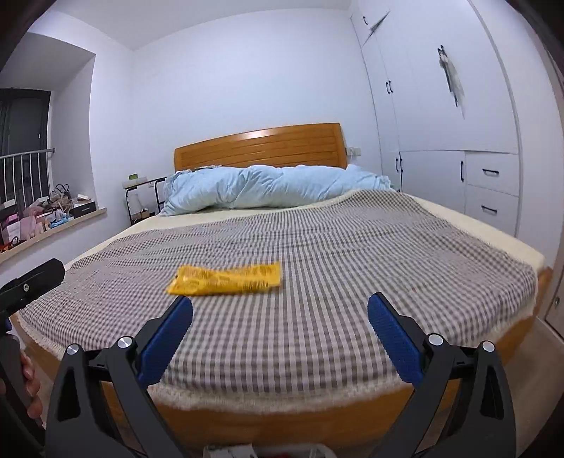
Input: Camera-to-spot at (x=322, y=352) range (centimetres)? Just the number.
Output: 22.3
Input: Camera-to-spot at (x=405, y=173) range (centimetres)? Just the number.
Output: 166.9
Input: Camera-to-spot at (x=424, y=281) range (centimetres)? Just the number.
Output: 31.6
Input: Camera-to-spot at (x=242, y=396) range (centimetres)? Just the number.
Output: 20.0
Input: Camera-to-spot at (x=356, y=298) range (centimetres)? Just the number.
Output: 31.7
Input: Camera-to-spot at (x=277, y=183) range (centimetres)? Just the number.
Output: 107.1
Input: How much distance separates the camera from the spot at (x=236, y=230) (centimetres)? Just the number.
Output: 78.4
